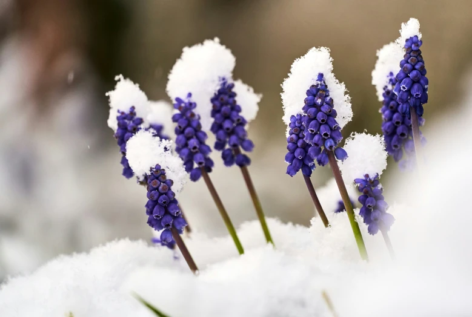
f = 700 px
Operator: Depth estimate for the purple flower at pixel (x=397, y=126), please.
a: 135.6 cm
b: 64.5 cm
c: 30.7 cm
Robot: c
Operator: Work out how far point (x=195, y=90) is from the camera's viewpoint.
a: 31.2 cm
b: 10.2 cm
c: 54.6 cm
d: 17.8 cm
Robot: a
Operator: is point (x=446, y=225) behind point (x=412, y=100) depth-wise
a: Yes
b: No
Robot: b
